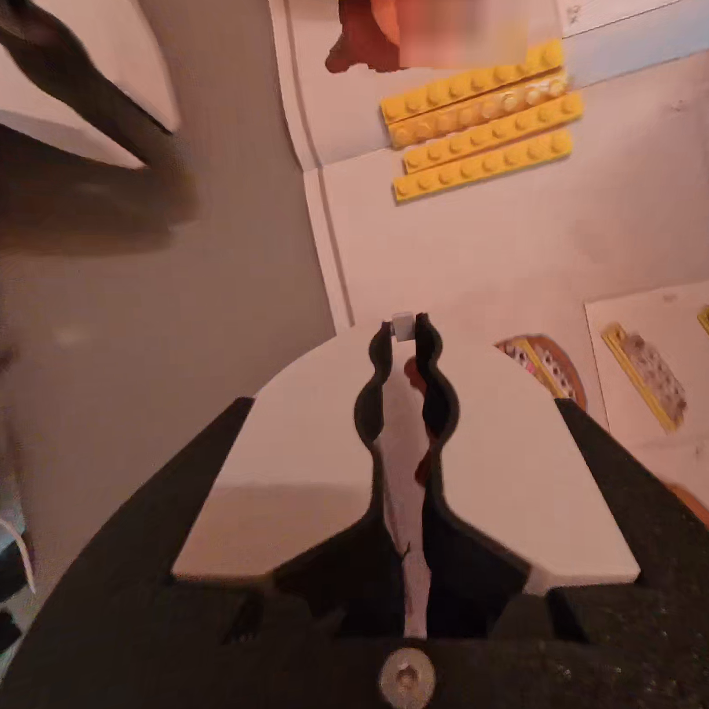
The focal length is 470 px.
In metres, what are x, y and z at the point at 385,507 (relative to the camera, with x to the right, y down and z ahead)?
(0.015, 0.062, 0.187)

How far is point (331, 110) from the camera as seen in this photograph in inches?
7.16

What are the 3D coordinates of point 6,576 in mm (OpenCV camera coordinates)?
(-216, 141, 326)

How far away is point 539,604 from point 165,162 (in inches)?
8.55

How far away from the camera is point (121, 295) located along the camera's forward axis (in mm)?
222

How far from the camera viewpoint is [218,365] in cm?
20.9

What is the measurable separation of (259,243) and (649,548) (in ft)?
0.576

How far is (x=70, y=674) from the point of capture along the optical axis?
57 millimetres

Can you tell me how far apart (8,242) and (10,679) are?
234 millimetres

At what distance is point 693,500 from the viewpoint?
15.1 centimetres

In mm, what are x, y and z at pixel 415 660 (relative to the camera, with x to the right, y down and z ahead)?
(7, 34, 51)

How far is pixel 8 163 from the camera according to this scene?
23.7 centimetres

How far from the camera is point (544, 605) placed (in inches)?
2.26

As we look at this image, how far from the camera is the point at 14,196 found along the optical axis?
237 mm

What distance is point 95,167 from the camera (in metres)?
0.223
